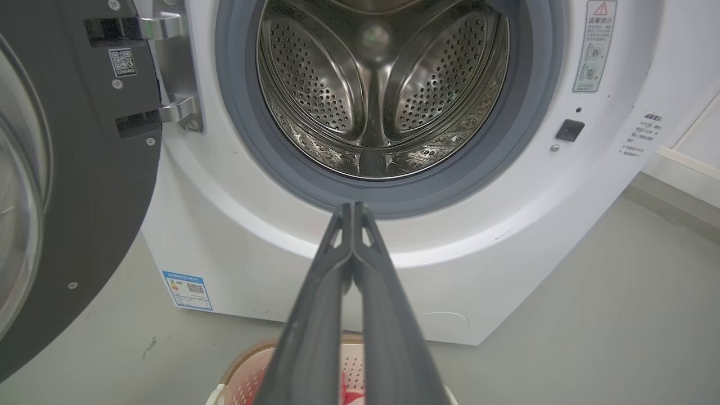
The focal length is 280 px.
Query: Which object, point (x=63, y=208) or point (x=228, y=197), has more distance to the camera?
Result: Point (x=228, y=197)
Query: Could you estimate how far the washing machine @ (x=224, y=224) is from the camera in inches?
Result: 14.9 in
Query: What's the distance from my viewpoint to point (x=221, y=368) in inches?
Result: 18.8 in
